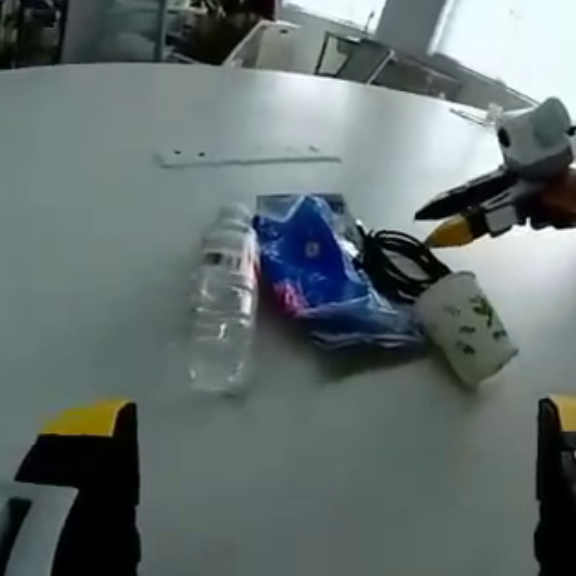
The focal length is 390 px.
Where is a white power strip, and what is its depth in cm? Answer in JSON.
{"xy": [245, 152], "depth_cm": 54.7}
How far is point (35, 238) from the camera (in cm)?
27.7
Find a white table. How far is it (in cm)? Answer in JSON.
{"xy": [17, 187], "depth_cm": 32.0}
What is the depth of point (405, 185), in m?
0.623
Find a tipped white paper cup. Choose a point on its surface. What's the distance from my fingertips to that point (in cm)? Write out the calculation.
Where the fingertips would meet: pixel (330, 385), depth: about 12.4 cm
Tipped white paper cup: pixel (470, 326), depth: about 28.9 cm
Ahead = object depth - fingertip depth = 28.9 - 12.4 = 16.5 cm
Right of the fingertips: about 10.9 cm
Down from the fingertips: about 2.1 cm
Distance = sqrt(ahead^2 + right^2 + down^2) = sqrt(16.5^2 + 10.9^2 + 2.1^2) = 19.9 cm
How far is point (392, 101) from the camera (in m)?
1.217
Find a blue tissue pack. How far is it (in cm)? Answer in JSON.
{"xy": [324, 266], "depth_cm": 32.4}
